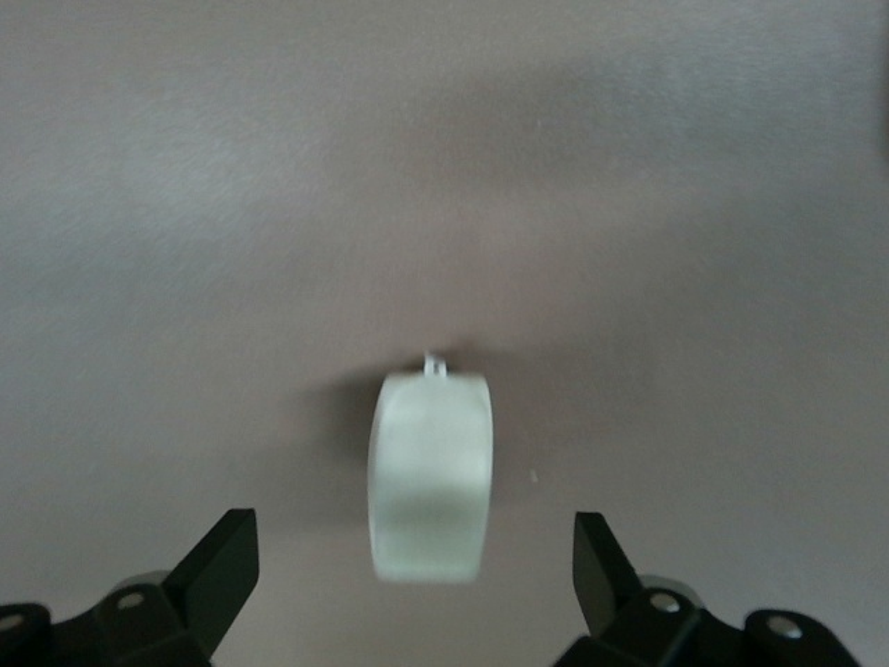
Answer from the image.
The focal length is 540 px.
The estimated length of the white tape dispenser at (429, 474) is seven centimetres.
